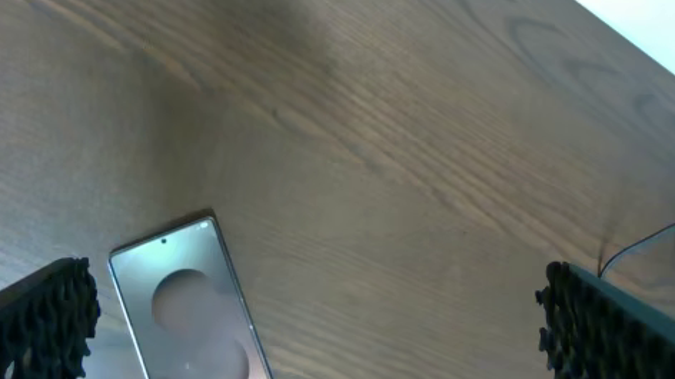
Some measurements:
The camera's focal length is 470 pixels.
gap fingertips the phone (m): 0.280
